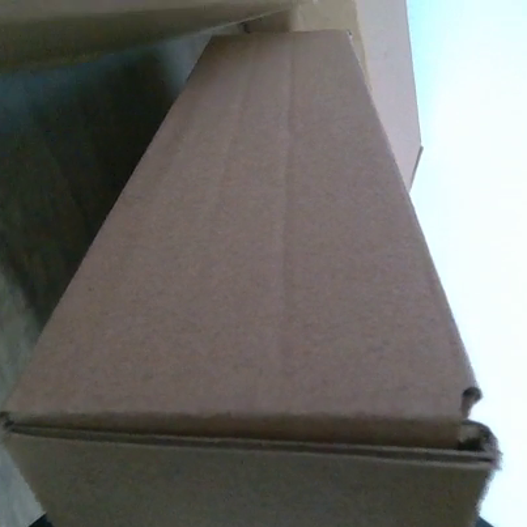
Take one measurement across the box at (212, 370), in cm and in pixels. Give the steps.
Real size ≈ 5.5 cm
Opposite edges: (8, 445), (440, 288)
Size in pixels = √((440 − 8)² + (445 − 288)²) = 460 px
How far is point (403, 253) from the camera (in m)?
0.072
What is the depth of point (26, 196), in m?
0.143
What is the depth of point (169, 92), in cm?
19.3
